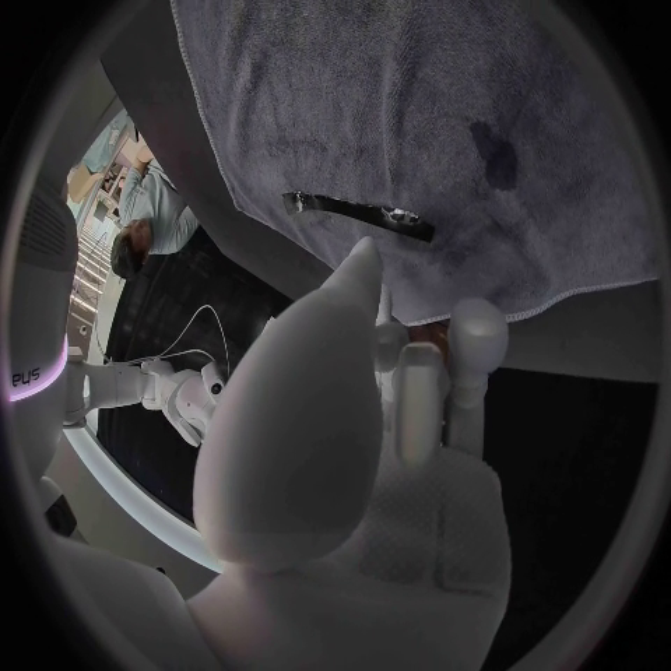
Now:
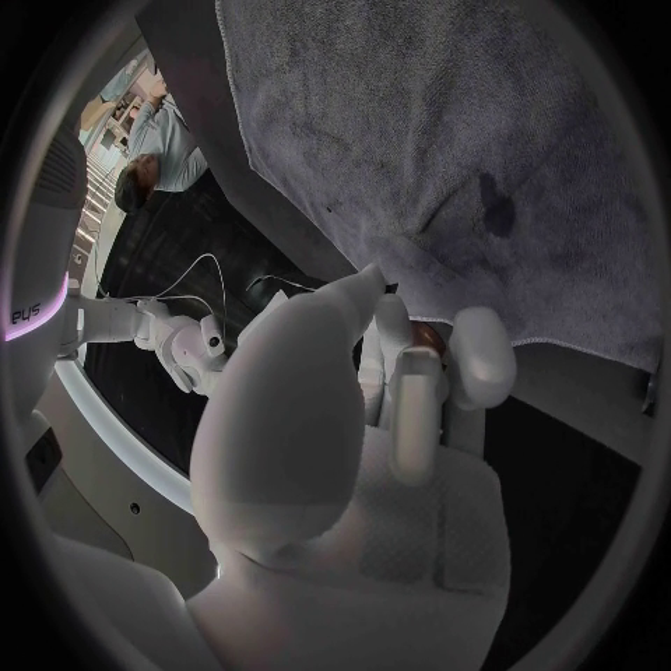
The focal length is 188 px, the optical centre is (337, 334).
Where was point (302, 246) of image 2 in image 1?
[299, 280]
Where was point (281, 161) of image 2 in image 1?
[263, 190]
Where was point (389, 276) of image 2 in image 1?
[392, 284]
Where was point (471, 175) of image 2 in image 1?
[461, 128]
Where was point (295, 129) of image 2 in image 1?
[271, 149]
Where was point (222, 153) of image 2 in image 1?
[207, 201]
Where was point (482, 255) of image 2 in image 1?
[491, 218]
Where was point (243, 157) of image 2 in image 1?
[227, 199]
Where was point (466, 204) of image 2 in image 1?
[462, 164]
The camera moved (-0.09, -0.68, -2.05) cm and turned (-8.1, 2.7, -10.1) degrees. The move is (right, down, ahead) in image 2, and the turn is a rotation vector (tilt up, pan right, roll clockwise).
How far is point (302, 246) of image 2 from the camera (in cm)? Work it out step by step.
Match in image 1: (299, 280)
Lens distortion: too large to triangulate
Depth by eye ≈ 40.5 cm
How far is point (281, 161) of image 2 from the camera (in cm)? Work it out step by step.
Match in image 1: (263, 190)
Lens distortion: too large to triangulate
Depth by eye ≈ 16.4 cm
